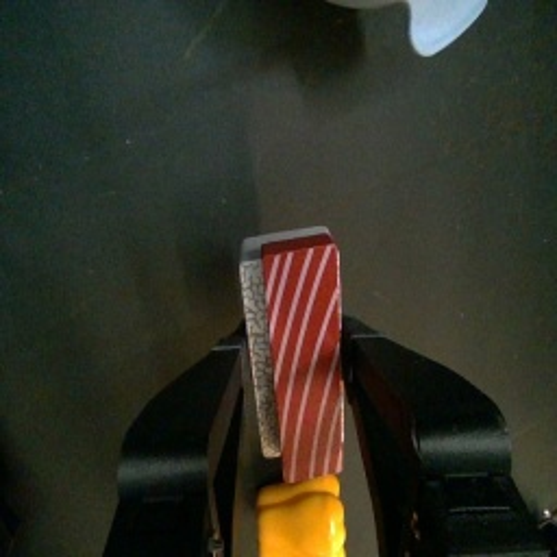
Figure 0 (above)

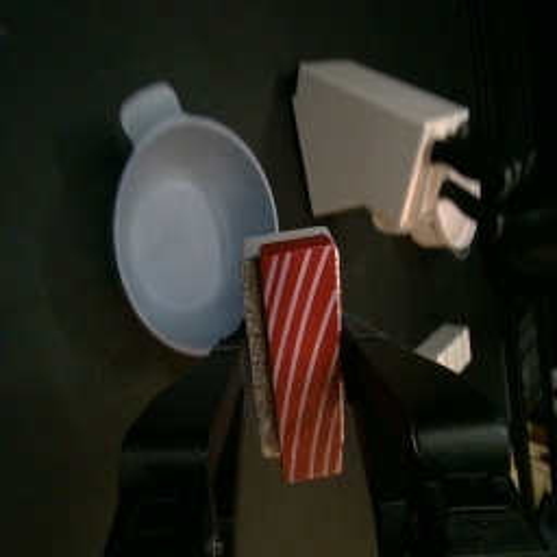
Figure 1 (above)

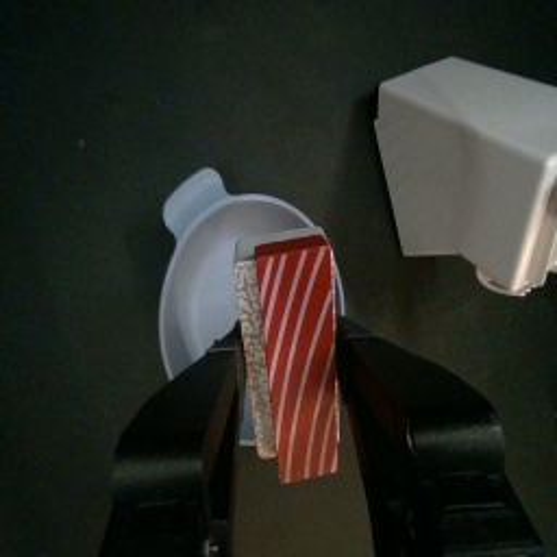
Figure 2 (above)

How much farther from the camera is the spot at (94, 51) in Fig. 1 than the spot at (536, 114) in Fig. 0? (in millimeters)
76 millimeters
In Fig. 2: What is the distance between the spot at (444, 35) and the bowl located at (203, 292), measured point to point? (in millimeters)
308 millimeters
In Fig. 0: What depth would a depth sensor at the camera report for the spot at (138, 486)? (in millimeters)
69 millimeters
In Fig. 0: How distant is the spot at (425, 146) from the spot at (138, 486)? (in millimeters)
163 millimeters
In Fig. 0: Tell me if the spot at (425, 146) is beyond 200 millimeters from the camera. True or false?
false
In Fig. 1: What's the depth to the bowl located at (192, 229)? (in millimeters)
297 millimeters
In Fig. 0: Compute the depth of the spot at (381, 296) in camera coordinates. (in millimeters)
185 millimeters
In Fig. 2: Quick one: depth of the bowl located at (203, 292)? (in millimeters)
291 millimeters
